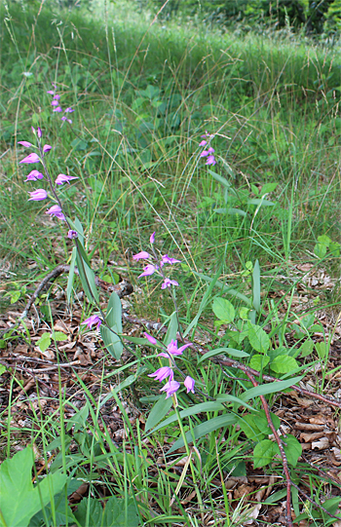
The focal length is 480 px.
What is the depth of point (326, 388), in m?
0.871
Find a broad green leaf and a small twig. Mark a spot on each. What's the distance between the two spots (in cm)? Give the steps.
Broad green leaf: pixel (205, 430), depth ≈ 67.4 cm
Small twig: pixel (281, 450), depth ≈ 66.4 cm
Offset in the image plane ≈ 10.8 cm
Depth offset = 67.4 − 66.4 = 1.0 cm
Straight-line distance = √(offset in the image plane² + depth offset²) = √(10.8² + 1.0²) = 10.8 cm
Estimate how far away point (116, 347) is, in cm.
77.1
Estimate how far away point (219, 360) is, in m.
0.791
